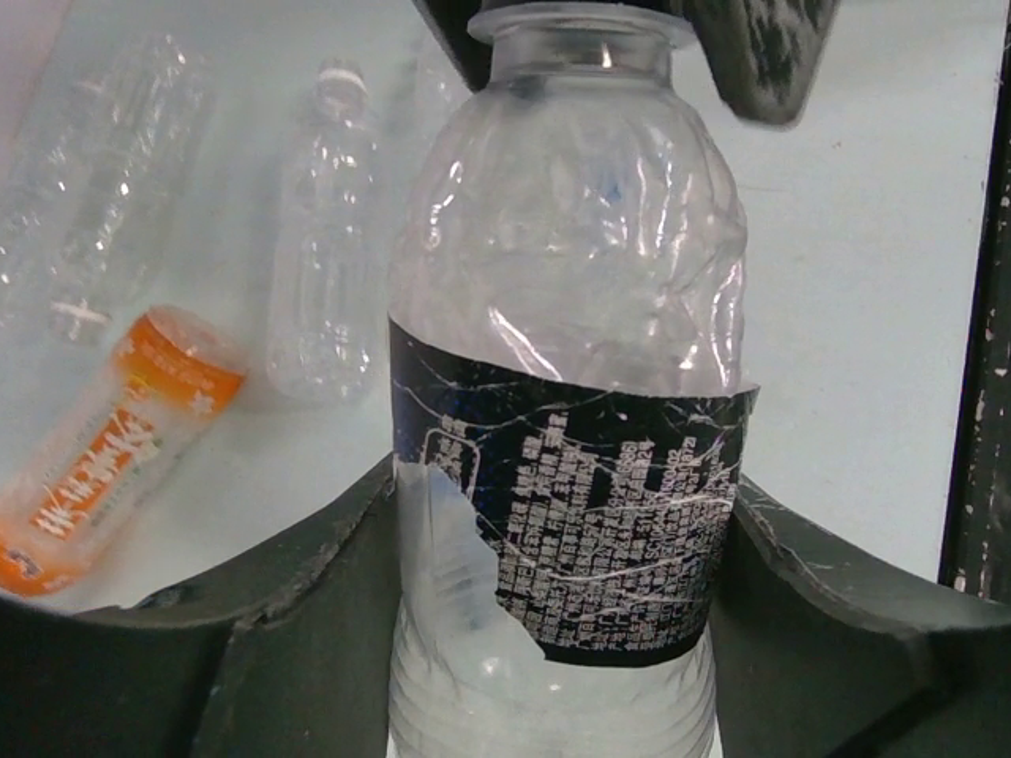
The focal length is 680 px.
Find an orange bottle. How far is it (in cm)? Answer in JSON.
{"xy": [45, 528], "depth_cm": 37.1}
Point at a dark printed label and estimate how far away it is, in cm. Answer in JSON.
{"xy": [594, 472], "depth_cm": 8.6}
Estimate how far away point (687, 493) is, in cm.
9.3
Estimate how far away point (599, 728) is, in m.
0.095
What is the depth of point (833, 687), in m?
0.065
